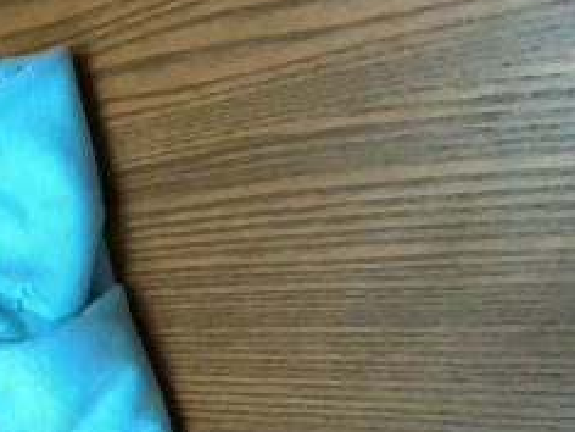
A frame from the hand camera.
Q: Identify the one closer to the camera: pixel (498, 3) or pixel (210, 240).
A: pixel (498, 3)
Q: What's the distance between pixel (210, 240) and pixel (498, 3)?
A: 108 millimeters
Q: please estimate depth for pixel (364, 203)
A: 230 millimeters
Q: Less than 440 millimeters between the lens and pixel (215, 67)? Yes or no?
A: yes
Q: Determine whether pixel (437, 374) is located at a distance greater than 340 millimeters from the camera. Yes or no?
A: no
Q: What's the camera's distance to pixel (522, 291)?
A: 214 millimeters
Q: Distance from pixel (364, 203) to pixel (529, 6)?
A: 65 millimeters
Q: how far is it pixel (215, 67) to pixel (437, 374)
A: 112 millimeters
